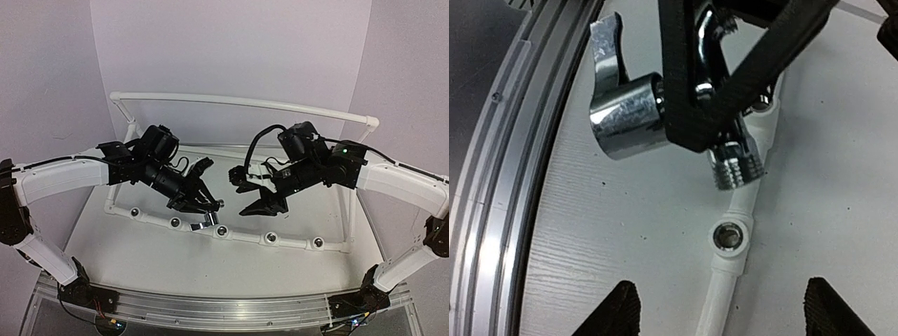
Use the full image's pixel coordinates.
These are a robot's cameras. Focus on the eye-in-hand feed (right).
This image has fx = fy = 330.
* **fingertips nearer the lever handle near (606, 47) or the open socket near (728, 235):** the lever handle
